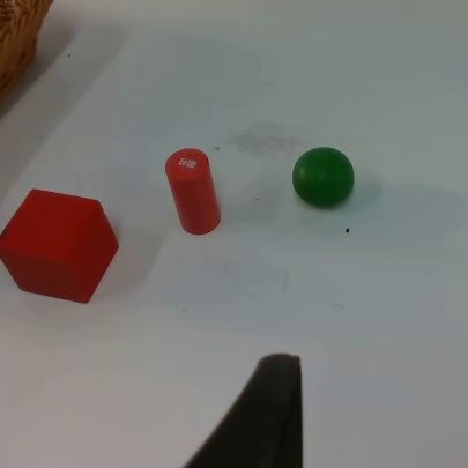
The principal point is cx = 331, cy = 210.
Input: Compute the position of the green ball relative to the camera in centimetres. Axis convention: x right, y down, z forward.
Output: (-0.6, -2.8, 48.1)
